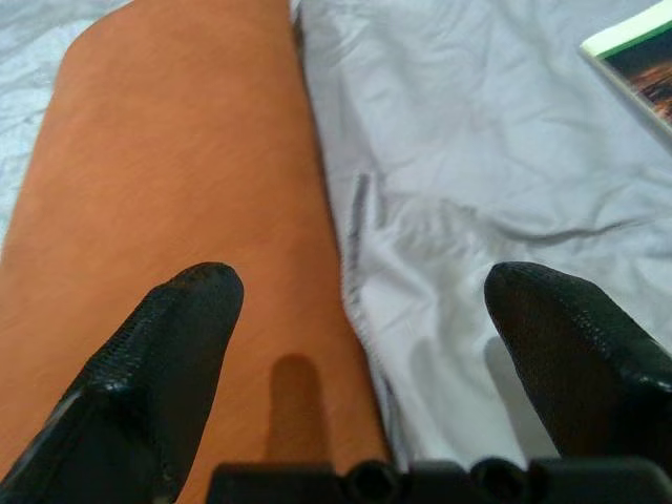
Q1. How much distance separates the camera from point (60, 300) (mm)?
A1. 183 millimetres.

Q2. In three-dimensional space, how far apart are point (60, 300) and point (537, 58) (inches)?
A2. 10.6 inches.

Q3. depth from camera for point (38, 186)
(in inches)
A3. 9.4 inches.

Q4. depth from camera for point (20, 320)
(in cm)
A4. 18.6 centimetres.

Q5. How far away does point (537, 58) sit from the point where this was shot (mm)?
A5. 236 millimetres.

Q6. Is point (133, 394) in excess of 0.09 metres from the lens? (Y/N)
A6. N.

